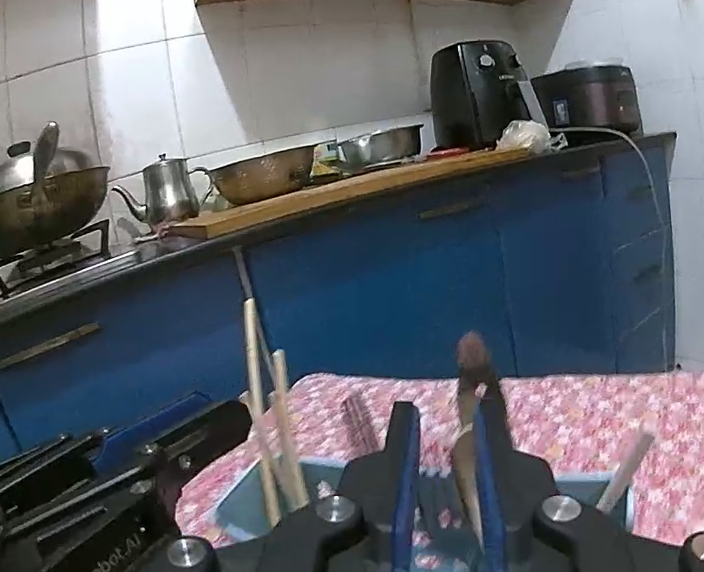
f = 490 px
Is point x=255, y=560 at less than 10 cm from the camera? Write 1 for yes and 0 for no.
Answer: 1
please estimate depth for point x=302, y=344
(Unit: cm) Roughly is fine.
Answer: about 71 cm
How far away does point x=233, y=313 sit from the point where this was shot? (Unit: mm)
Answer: about 656 mm
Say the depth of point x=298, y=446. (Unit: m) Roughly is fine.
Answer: about 0.47 m
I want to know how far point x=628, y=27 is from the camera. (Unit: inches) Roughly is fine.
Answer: about 46 in
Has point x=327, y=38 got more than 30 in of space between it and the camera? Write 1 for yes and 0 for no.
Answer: 1
